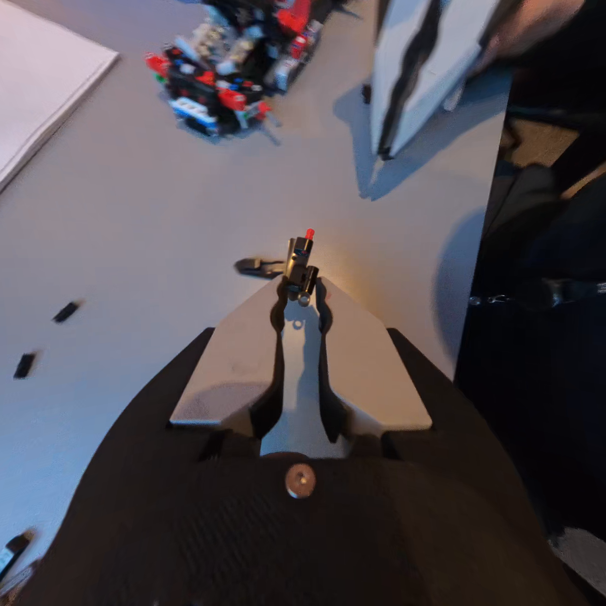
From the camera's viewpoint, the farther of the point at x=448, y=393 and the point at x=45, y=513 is the point at x=45, y=513.
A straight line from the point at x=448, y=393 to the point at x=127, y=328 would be twenty centimetres long.
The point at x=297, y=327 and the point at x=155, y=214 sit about fourteen centimetres from each other.
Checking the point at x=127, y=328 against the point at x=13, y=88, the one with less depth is the point at x=127, y=328.
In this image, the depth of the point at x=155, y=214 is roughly twenty centimetres.
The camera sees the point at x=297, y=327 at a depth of nineteen centimetres.
